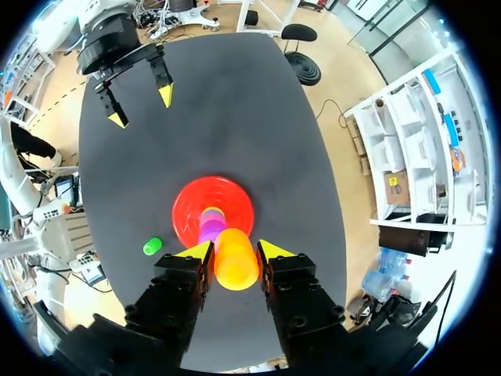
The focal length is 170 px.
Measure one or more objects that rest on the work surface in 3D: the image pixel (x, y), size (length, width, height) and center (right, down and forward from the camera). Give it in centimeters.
1. green cup: [153, 246], [3.0, 2.6, 5.4], [-19.6, 12.2, 28.6] cm

